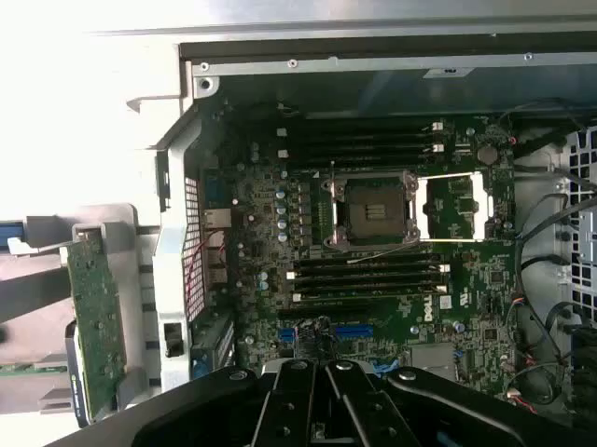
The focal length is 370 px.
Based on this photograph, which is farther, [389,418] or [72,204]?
[72,204]

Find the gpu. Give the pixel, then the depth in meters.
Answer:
[95,318], 0.314 meters

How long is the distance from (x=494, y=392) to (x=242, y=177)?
337 mm

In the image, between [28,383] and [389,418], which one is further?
[28,383]

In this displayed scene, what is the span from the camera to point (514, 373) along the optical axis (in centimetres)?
37.1

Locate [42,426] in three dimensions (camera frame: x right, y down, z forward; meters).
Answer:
(-0.264, 0.205, 0.376)

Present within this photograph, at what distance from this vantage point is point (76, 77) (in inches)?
14.39

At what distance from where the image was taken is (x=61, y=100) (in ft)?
1.201

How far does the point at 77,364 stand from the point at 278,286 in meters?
0.181

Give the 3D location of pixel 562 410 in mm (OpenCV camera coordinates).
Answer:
(265, 183, 364)

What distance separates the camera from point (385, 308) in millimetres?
366

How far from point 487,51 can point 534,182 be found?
224 mm

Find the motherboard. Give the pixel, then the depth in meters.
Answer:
[373,270], 0.361 meters

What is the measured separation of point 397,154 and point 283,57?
0.608ft

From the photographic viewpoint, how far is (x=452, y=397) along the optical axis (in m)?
0.091

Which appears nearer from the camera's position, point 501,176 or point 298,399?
point 298,399

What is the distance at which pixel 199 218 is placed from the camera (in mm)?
320

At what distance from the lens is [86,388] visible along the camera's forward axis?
0.296 m

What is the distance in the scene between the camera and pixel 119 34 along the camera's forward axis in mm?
362
